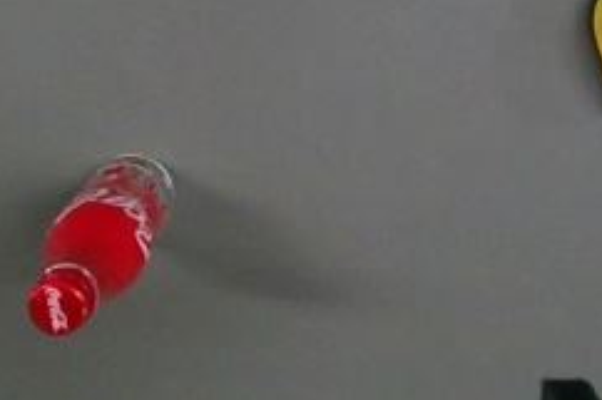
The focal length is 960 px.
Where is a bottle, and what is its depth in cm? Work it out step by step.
Position in the image: (100, 242)
Endpoints: (60, 214), (137, 277)
Apparent span = sqrt((137 - 60)^2 + (277 - 214)^2) = 99 px
True span: about 5.2 cm
Depth = focal length * true span / apparent span = 960 * 5.2 / 99 = 50.4 cm
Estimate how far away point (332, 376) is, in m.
0.631
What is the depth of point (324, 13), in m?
0.595
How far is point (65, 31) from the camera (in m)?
0.595
